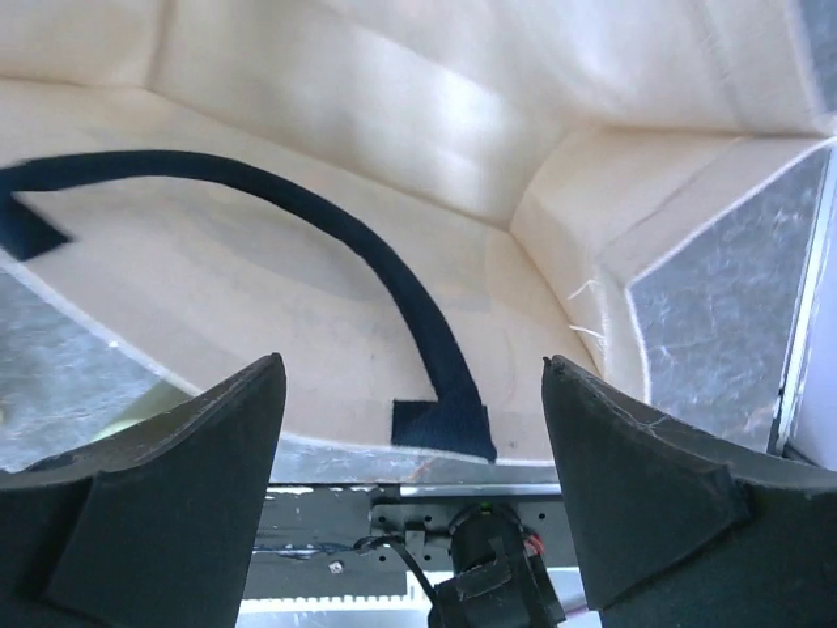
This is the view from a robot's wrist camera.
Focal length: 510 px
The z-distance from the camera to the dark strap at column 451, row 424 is 0.19 metres.
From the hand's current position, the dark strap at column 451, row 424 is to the right.
